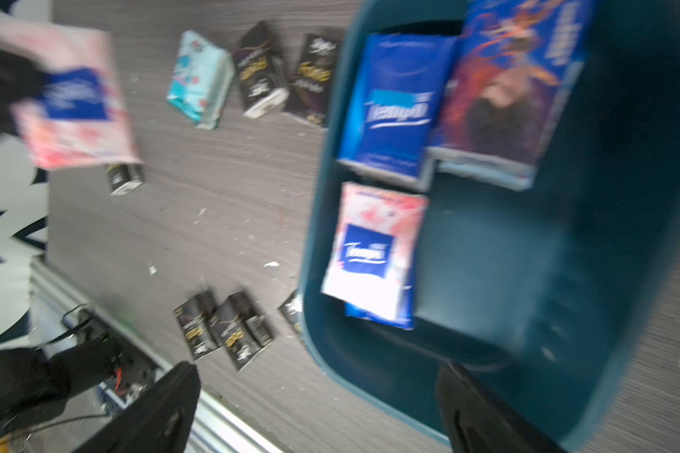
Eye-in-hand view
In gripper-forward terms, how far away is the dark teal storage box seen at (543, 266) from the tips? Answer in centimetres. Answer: 8.1
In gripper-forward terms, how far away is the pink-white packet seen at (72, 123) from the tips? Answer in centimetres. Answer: 10.3
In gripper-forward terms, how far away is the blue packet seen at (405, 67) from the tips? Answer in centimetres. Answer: 10.8
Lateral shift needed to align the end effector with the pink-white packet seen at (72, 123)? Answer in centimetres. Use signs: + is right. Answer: -15.7
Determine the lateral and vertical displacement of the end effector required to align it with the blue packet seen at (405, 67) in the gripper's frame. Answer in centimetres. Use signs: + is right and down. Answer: (+4.5, -10.0)
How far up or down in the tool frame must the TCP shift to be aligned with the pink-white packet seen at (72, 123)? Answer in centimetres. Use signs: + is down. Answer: -7.2
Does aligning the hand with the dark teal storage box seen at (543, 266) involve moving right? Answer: yes
